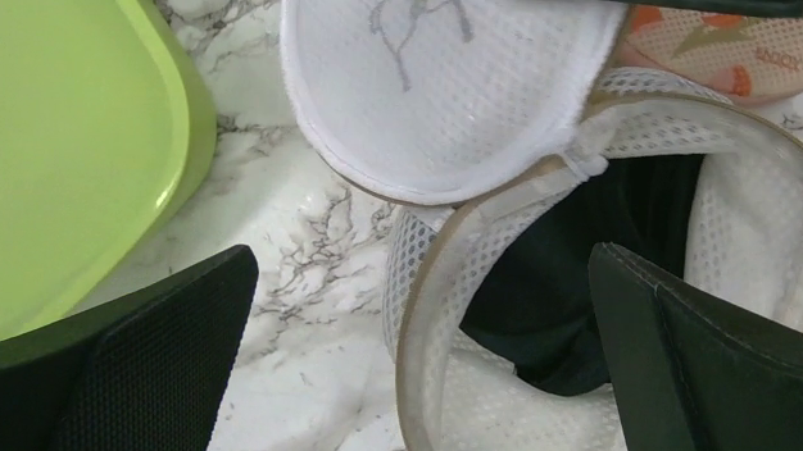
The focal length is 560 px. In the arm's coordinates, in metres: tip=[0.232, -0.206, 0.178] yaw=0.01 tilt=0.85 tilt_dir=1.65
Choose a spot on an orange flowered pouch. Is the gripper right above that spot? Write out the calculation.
Orange flowered pouch: pixel (758, 58)
Where the gripper would land: (440, 231)
Error right in the image ≈ 0.146 m
Error up in the image ≈ 0.076 m
Image right, in the arm's axes = (cos(yaw), sin(yaw)) = (cos(0.01), sin(0.01)) = (1.000, 0.010)
Image up, in the arm's axes = (-sin(yaw), cos(yaw)) = (-0.010, 1.000)
Move = error right × image right + error up × image up = 0.146 × (1.000, 0.010) + 0.076 × (-0.010, 1.000) = (0.145, 0.077) m
New position = tip + move = (0.232, -0.206) + (0.145, 0.077) = (0.377, -0.129) m
Length of the move = √(0.145² + 0.077²) = 0.164 m
Lined up (within 0.02 m)? 0.164 ≥ 0.02, so no
